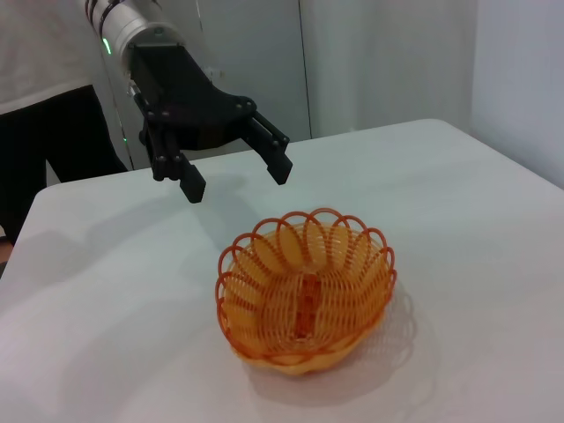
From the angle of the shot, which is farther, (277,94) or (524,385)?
(277,94)

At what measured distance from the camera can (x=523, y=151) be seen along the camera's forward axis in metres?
0.716

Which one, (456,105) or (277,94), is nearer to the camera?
(456,105)

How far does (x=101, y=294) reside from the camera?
521 mm

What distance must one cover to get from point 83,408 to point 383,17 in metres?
1.219

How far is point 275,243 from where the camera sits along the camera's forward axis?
0.496m

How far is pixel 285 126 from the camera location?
220.6cm

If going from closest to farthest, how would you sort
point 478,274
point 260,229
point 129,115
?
point 478,274 → point 260,229 → point 129,115

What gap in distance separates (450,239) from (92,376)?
0.365 m

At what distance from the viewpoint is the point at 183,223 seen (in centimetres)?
63.2

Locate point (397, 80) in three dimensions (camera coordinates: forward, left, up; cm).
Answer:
(137.1, -27.8, 33.9)

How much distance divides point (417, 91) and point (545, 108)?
64.3 cm

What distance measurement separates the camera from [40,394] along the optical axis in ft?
1.354

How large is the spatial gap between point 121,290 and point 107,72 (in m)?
1.641

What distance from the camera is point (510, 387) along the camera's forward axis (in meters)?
0.384

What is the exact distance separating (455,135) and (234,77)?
1.411 m

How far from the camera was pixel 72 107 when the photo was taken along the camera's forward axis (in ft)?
3.910

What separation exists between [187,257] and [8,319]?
174mm

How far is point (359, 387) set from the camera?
394mm

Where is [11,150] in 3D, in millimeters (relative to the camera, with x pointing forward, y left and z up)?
(1116, 572, 130)

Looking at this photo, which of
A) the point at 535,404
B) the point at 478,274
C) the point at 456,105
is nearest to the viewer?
the point at 535,404

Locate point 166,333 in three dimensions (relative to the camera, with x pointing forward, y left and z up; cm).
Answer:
(46.2, 10.5, -10.4)

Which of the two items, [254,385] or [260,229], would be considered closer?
[254,385]
